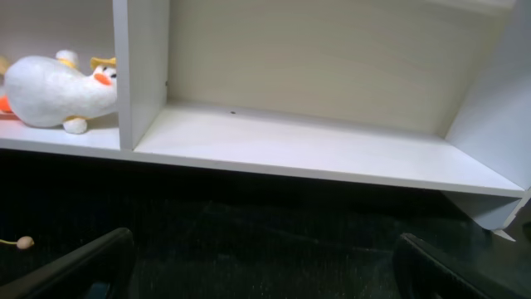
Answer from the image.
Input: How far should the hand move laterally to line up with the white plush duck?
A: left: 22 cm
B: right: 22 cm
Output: A
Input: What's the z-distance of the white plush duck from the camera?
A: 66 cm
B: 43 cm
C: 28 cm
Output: C
